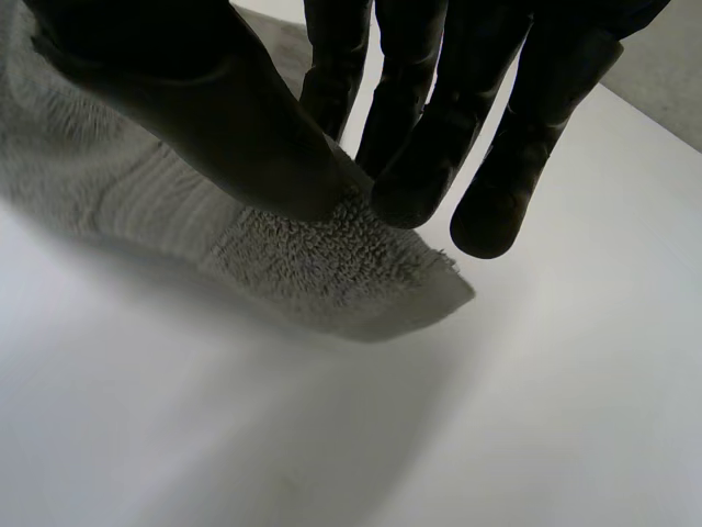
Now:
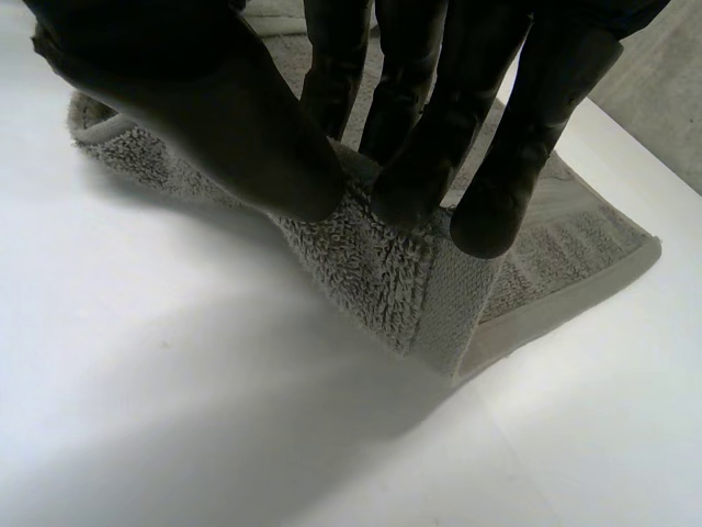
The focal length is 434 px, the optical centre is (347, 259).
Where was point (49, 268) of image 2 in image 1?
out of view
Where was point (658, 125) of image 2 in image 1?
out of view
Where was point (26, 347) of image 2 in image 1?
out of view
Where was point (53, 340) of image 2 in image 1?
out of view
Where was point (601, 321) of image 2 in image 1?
hidden
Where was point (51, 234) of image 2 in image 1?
out of view
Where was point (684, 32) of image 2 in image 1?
out of view
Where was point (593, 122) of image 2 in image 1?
out of view
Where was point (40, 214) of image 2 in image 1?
out of view
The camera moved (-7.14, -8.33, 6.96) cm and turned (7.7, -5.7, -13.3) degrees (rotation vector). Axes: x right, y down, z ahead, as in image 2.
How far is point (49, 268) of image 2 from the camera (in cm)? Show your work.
In image 1: out of view, so can't triangulate
Depth ≈ 16.3 cm
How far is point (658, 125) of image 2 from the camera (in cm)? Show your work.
In image 1: out of view, so can't triangulate
Depth ≈ 57.9 cm
